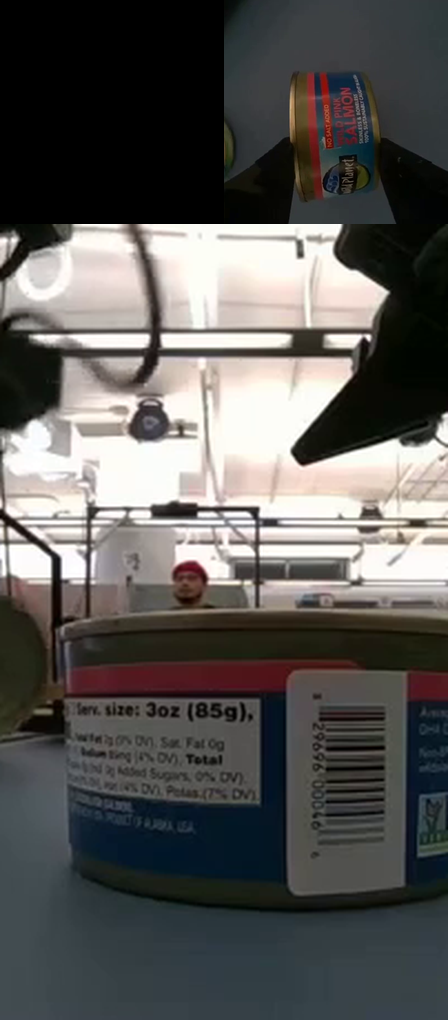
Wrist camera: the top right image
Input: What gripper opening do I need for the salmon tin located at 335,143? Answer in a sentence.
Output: The salmon tin located at 335,143 is approximately 4.5 cm in width.
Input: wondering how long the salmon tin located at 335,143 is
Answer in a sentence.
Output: Physically, the salmon tin located at 335,143 is about 6.8 cm in length.
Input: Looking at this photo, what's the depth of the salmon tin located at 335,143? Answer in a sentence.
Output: The salmon tin located at 335,143 lies at roughly 9.8 cm from the camera.
